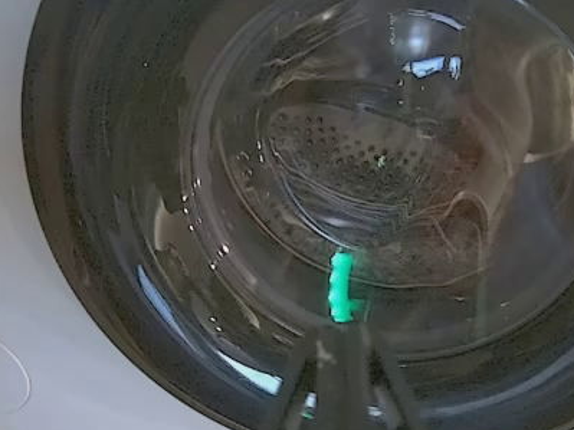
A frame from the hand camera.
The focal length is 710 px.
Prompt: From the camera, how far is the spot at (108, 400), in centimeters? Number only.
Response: 64.7

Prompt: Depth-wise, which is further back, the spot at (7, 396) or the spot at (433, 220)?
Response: spot at (7, 396)

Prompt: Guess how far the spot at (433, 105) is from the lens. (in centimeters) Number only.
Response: 46.7

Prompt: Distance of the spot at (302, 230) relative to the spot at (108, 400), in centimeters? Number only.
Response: 25.9

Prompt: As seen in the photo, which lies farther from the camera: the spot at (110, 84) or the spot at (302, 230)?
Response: spot at (302, 230)

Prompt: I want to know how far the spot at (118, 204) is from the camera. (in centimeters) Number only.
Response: 49.8

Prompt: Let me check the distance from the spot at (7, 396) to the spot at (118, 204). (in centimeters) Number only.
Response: 28.9

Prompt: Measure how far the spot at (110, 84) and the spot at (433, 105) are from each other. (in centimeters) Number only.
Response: 20.8

